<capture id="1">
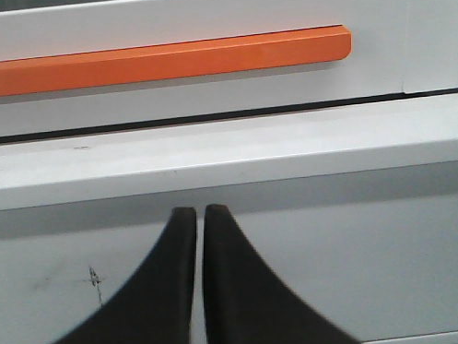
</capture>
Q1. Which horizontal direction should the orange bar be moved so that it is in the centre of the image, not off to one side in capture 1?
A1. right

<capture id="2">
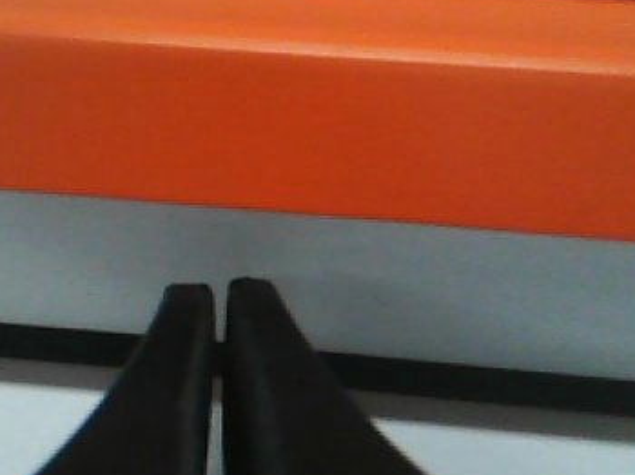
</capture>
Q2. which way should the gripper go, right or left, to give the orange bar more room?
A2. left

